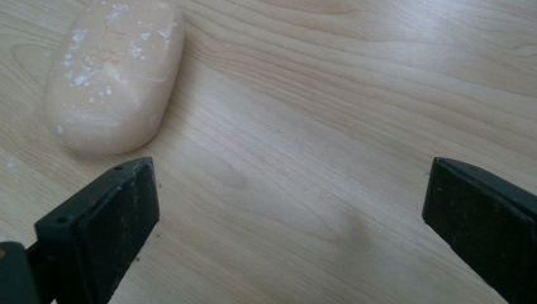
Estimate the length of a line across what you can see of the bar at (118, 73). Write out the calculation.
True size ≈ 5.4 cm
Endpoints: (56, 53), (171, 91)
Apparent size = √((171 − 56)² + (91 − 53)²) = 121 px
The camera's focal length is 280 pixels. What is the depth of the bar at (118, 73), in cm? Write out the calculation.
Depth = focal length × true size ÷ apparent size = 280 × 5.4 ÷ 121 = 12.5 cm
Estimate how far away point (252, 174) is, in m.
0.131
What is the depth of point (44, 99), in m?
0.118
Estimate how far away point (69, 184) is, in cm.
12.8
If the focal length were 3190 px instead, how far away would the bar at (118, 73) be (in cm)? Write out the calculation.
Depth = focal length × true size ÷ apparent size = 3190 × 5.4 ÷ 121 = 142.4 cm
